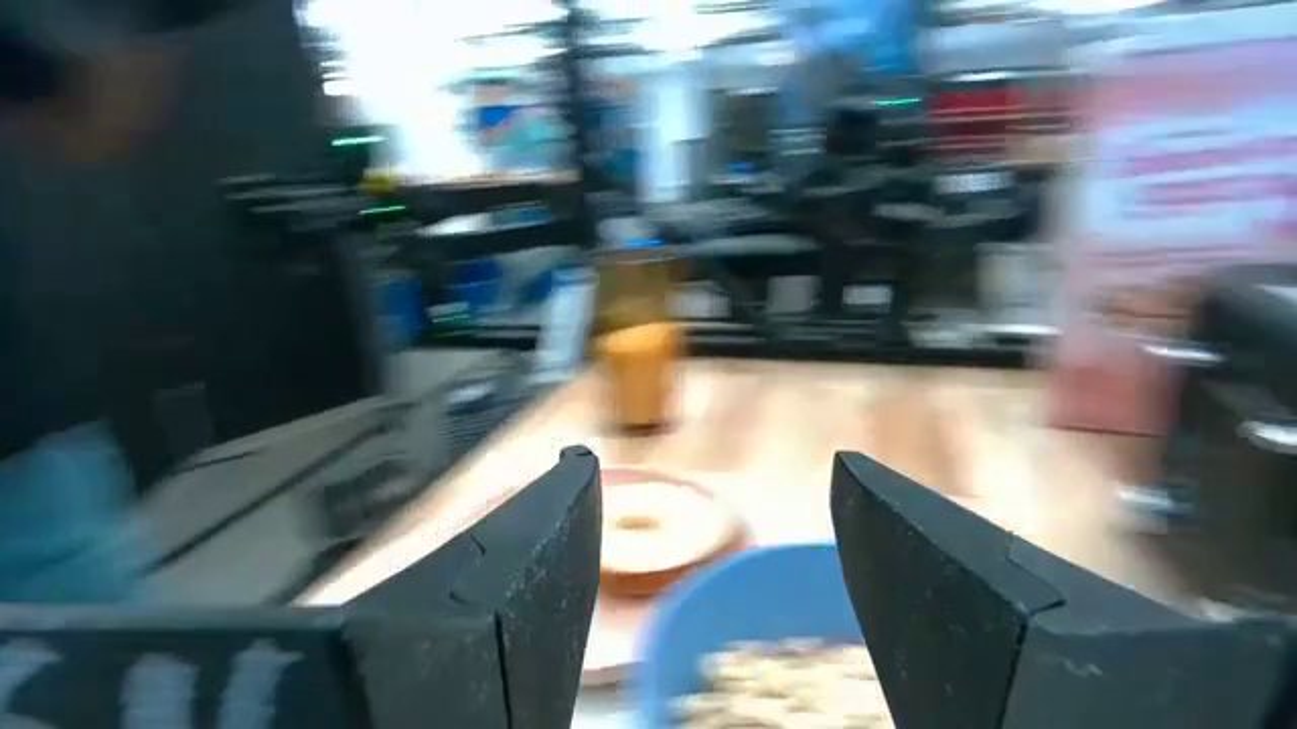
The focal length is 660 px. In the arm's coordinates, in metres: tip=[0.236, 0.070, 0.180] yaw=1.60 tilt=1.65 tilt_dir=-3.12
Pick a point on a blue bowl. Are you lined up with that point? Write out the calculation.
Blue bowl: pixel (767, 596)
Where the gripper would land if lowered straight down: below the picture
Error right in the picture ≈ 0.034 m
Error up in the picture ≈ 0.163 m
Picture right, in the arm's axes = (cos(yaw), sin(yaw)) = (cos(1.60), sin(1.60)) = (-0.029, 1.000)
Picture up, in the arm's axes = (-sin(yaw), cos(yaw)) = (-1.000, -0.029)
Move = error right × picture right + error up × picture up = 0.034 × (-0.029, 1.000) + 0.163 × (-1.000, -0.029) = (-0.164, 0.029) m
Goal = tip + move = (0.236, 0.070) + (-0.164, 0.029) = (0.072, 0.099) m
Distance to move = √((-0.164)² + 0.029²) = 0.167 m
Lined up (within 0.02 m)? 0.167 ≥ 0.02, so no
